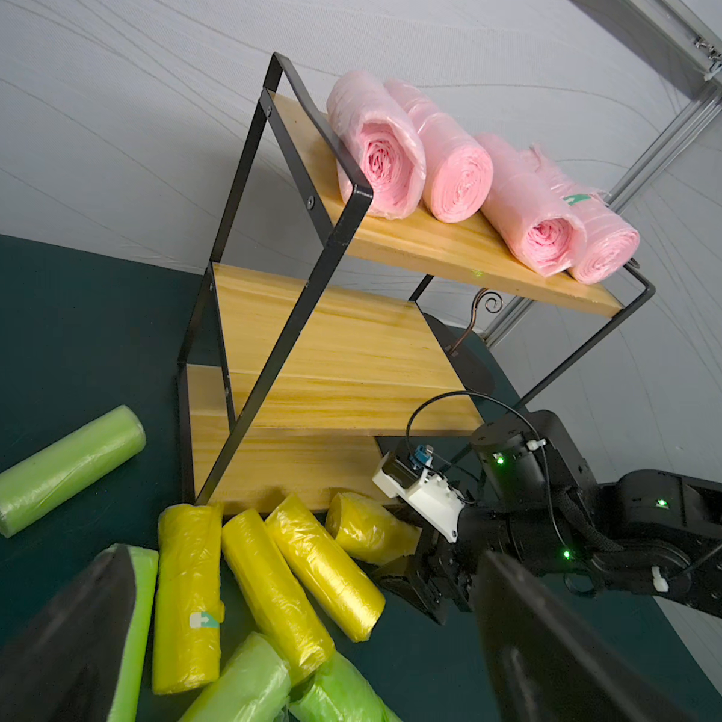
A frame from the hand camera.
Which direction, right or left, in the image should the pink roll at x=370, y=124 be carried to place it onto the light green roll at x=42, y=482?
left

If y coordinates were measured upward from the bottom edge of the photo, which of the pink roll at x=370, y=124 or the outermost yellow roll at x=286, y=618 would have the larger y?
the pink roll

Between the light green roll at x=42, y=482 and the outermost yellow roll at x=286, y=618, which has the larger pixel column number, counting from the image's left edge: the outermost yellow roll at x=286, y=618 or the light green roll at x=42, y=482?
the outermost yellow roll

